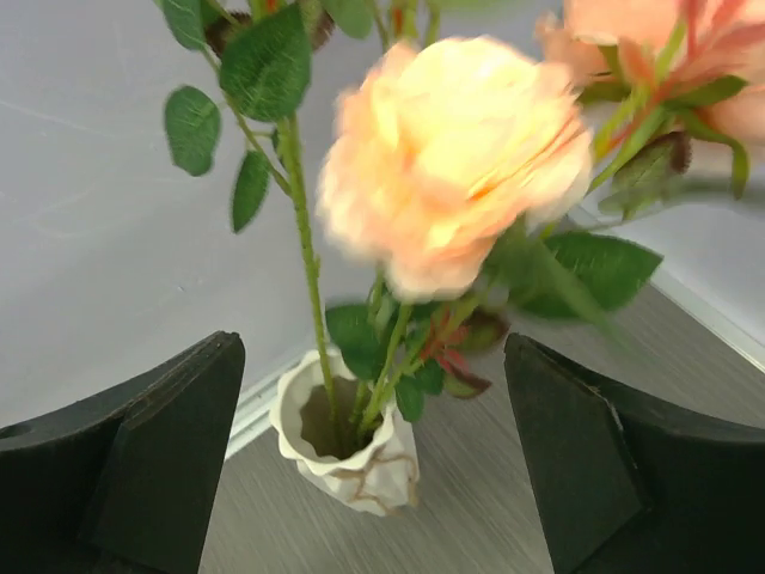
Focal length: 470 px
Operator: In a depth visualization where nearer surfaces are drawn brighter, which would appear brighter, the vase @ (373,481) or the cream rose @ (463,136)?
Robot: the cream rose
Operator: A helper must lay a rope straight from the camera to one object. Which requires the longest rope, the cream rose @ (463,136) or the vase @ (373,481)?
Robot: the vase
